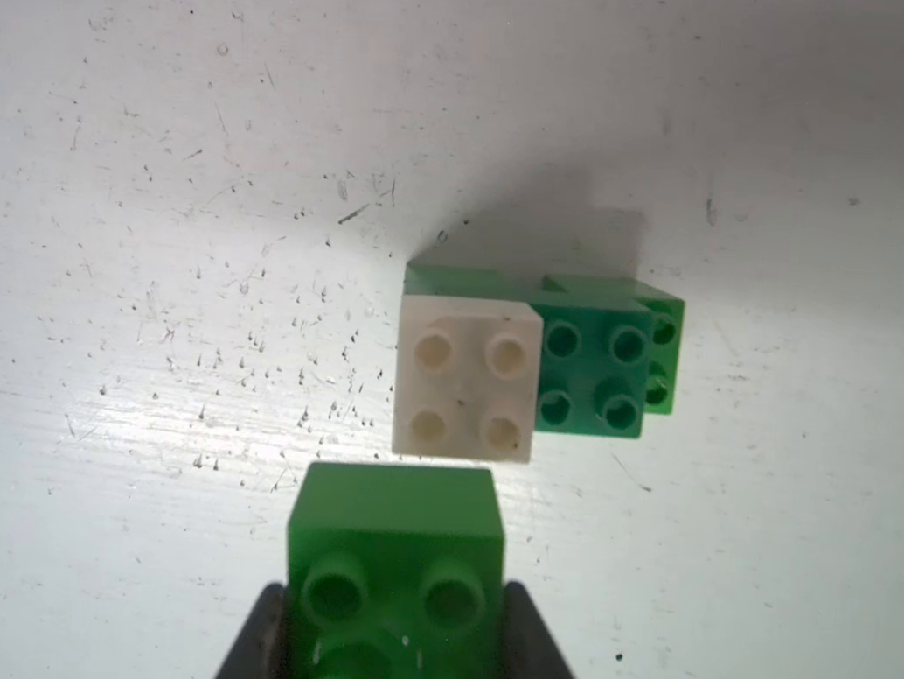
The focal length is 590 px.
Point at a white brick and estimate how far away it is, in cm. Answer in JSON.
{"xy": [462, 378], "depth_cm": 13.3}
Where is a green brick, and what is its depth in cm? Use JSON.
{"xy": [396, 597], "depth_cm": 8.4}
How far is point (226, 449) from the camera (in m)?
0.214
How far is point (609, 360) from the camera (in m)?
0.147
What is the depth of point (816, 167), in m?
0.196
